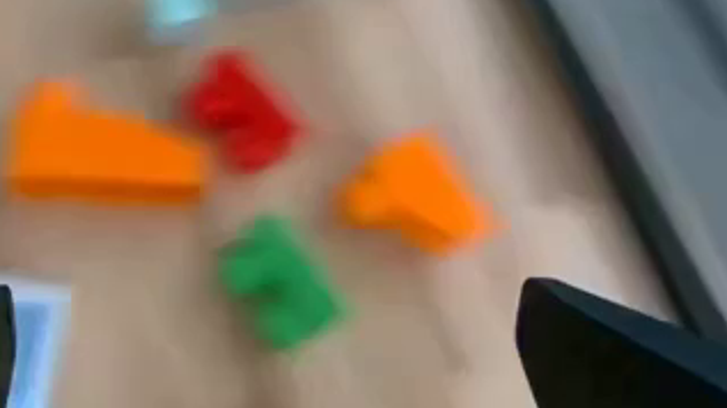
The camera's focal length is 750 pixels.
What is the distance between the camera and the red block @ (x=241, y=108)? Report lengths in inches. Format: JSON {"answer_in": 15.2}
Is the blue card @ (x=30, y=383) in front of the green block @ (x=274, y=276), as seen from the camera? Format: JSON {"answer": true}
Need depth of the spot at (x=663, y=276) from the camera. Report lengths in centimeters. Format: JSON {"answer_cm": 46.1}
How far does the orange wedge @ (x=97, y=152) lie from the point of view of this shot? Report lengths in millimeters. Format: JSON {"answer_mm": 347}
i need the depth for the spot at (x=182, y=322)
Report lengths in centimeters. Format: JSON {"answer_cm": 36.5}
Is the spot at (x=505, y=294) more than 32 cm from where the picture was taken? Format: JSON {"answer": true}
